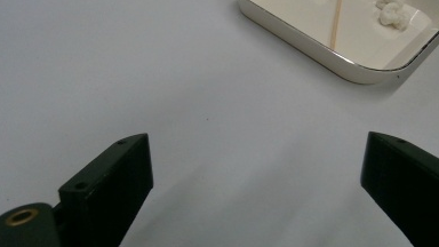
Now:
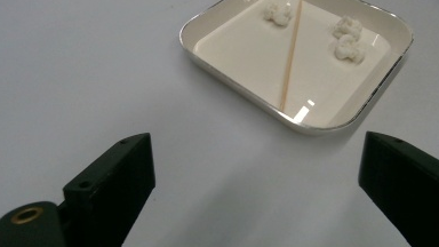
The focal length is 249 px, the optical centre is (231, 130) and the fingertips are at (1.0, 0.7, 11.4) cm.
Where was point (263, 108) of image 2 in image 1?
[312, 54]
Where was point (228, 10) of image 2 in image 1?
out of view
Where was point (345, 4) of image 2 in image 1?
out of view
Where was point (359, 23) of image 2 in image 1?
out of view
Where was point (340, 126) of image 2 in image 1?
[393, 69]
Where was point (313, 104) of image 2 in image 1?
[361, 57]
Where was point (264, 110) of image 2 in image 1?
[313, 57]
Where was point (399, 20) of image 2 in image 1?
out of view
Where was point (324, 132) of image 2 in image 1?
[377, 74]
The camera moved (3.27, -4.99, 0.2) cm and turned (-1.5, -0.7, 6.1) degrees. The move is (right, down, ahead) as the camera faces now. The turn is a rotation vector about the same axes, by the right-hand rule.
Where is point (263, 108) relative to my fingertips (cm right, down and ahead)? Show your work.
In image 1: (312, 54)
Lens distortion: small
With the camera's turn undone = (312, 54) rotated by (1.5, 0.7, -6.1) degrees = (307, 38)
Disparity in y = 38 - 108 = -70 px
Pixels from centre = 38 - 130 = -92 px
Depth = (focal length · move down - pixels from centre · move ahead) / disparity = (249 · (-4.99) - (-92) · 0.2) / (-70) = (-1242.51 - (-18.4)) / (-70) = -1224.11 / (-70) = 17.5 cm
Right of the camera = (x - centre x) · depth / focal length = (263 - 231) · 17.5 / 249 = 2.2 cm
Down from the camera = (y - centre y) · depth / focal length = (108 - 130) · 17.5 / 249 = -1.5 cm
From the fingertips = (right, down, depth) - fingertips = (2.2, -1.5, 17.5) - (1.0, 0.7, 11.4) = (1.2, -2.2, 6.1) cm
Is that point where the fingertips would close? no
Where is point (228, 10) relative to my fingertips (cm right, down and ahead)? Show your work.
In image 1: out of view, so can't triangulate
Depth ≈ 22.9 cm
Right of the camera = (x - centre x) · depth / focal length = (228 - 231) · 22.9 / 249 = -0.3 cm
Down from the camera = (y - centre y) · depth / focal length = (10 - 130) · 22.9 / 249 = -11.0 cm
From the fingertips = (right, down, depth) - fingertips = (-0.3, -11.0, 22.9) - (1.0, 0.7, 11.4) = (-1.3, -11.7, 11.5) cm
Is that point where the fingertips would close? no
